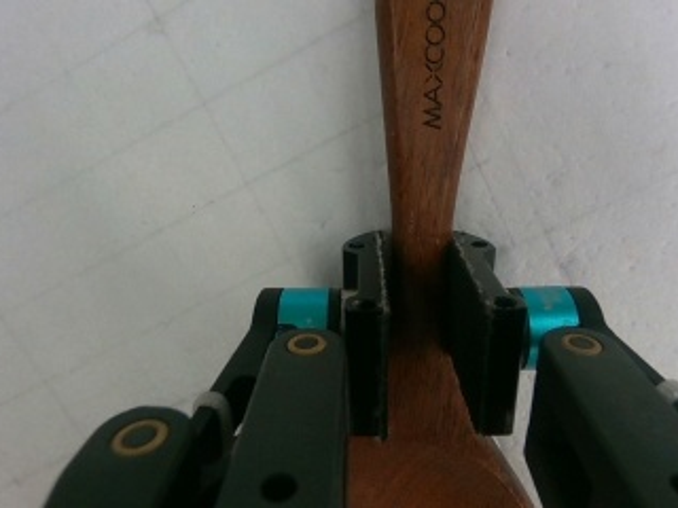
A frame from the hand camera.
the point at (15,140) range from camera ... 106 mm.
the point at (312,214) depth estimate ... 104 mm.
camera range to the point at (668,449) ... 48 mm.
depth to the point at (384,392) ... 73 mm.
depth at the point at (543,94) ... 94 mm.
distance the point at (384,392) to the point at (543,94) ... 70 mm.
depth at the point at (363,87) ... 98 mm.
camera range to the point at (467,312) ... 76 mm.
